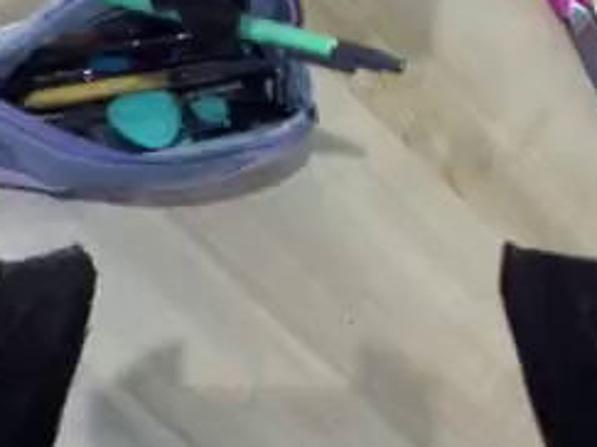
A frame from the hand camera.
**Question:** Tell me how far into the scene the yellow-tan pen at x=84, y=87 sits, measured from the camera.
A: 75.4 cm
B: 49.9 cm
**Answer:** B: 49.9 cm

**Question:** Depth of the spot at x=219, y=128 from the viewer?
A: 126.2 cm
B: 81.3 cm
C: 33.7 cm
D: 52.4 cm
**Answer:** D: 52.4 cm

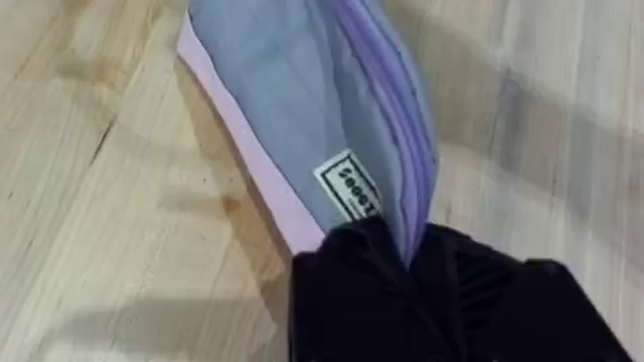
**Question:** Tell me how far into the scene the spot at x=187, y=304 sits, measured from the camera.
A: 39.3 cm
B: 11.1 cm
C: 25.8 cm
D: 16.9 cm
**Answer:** C: 25.8 cm

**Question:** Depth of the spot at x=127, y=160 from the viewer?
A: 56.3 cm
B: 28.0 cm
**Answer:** B: 28.0 cm

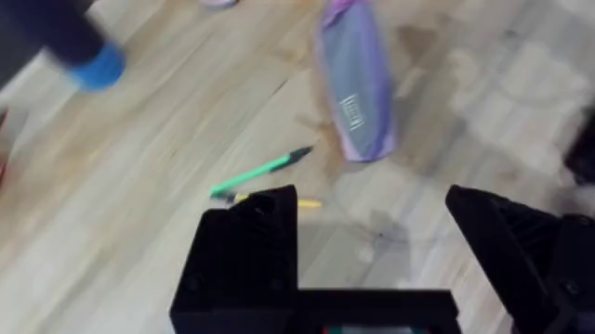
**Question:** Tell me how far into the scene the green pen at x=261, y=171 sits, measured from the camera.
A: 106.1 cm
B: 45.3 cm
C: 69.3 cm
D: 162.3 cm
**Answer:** B: 45.3 cm

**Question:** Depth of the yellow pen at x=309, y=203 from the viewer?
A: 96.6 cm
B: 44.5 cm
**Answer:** B: 44.5 cm

